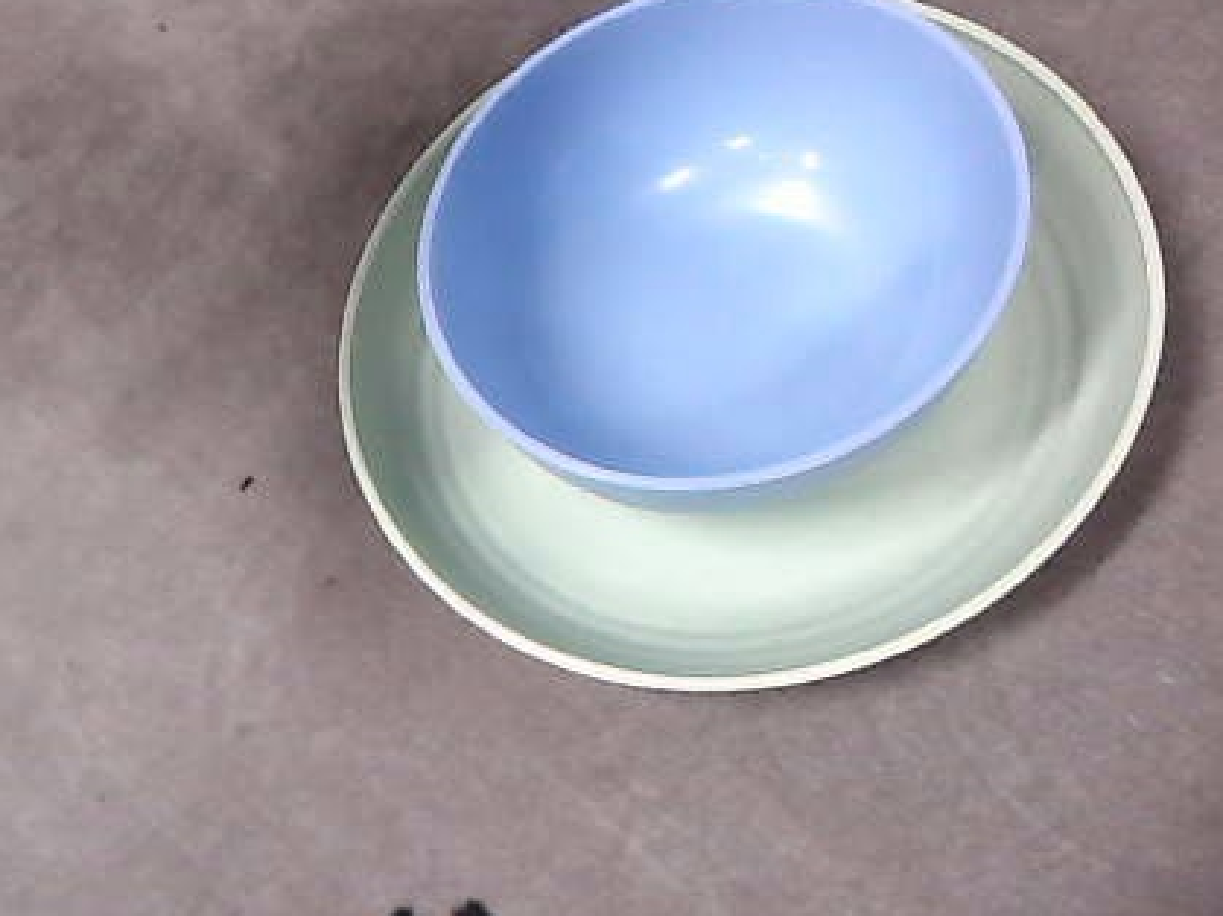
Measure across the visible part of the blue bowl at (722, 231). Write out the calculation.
True size: about 13.6 cm
Opposite edges: (431, 330), (1021, 134)
Size in the image = sqrt((1021 - 431)^2 + (330 - 134)^2) = 622 px
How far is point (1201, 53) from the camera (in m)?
0.35
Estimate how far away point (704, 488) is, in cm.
28.3
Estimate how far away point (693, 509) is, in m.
0.30
